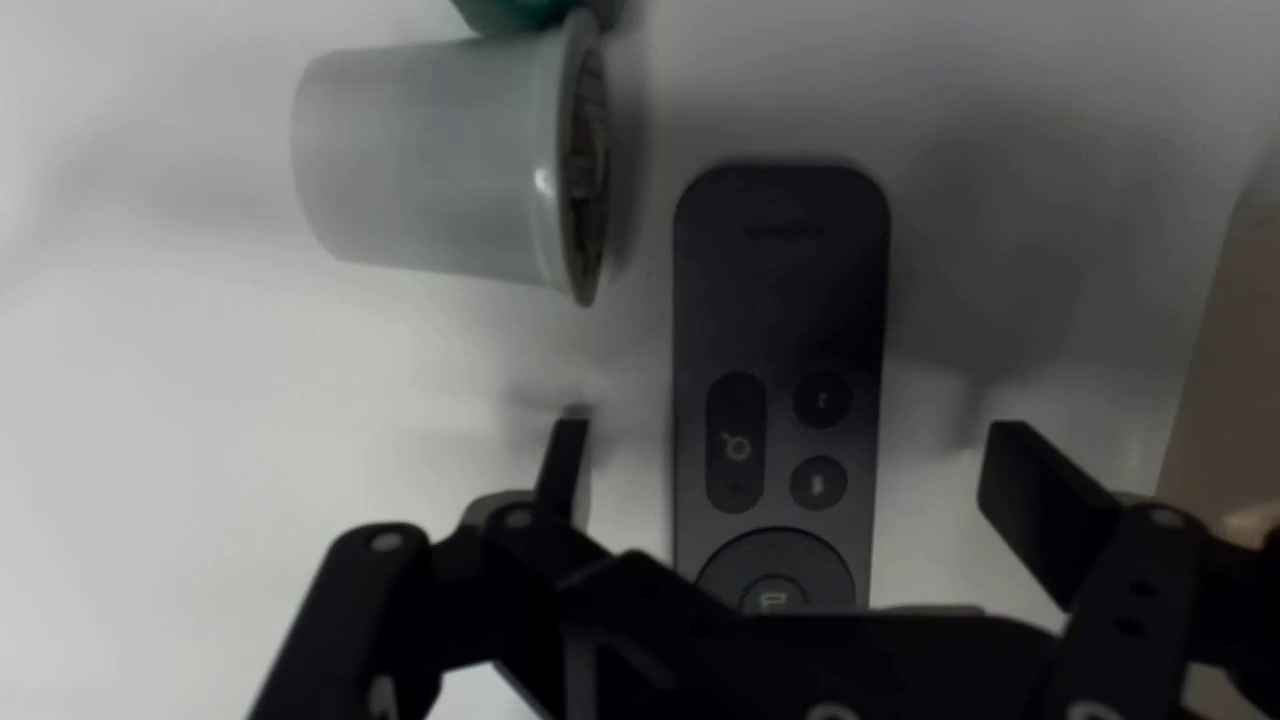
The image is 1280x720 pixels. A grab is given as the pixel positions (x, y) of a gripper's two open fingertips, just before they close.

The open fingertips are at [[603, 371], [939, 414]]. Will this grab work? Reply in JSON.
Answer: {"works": true}

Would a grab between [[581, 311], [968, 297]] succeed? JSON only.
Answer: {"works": false, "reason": "blocked"}

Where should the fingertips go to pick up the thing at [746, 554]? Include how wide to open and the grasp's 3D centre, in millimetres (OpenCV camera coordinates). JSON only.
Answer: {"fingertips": [[623, 396], [918, 391]], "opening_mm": 69, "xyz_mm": [30, 7, 169]}

